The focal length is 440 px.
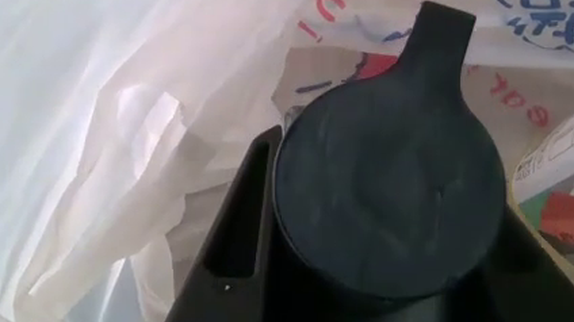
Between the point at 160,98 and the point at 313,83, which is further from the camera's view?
the point at 313,83

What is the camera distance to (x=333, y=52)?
0.682ft

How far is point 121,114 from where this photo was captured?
0.490 ft

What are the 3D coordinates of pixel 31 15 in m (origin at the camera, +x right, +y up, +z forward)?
(-0.073, 0.042, 0.129)

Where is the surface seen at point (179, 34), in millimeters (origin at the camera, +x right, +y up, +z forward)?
(-36, 43, 152)

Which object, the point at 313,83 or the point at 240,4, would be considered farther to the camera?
the point at 313,83

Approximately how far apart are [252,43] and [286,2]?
20 mm

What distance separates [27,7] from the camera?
5.02 inches

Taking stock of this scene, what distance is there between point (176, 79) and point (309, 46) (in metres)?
0.065

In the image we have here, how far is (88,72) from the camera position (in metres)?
0.144

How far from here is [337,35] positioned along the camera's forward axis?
0.188 m

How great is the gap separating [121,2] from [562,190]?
0.163 metres

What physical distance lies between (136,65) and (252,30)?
4.3cm

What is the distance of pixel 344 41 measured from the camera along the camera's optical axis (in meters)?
0.191

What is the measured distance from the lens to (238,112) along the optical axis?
6.42 inches

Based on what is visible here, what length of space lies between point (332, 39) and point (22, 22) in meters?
0.114

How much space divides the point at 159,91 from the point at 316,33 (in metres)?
0.072

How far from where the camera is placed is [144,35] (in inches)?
5.80

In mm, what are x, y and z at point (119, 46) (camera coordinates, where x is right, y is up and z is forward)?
(-54, 37, 145)

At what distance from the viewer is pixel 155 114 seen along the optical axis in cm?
15.1
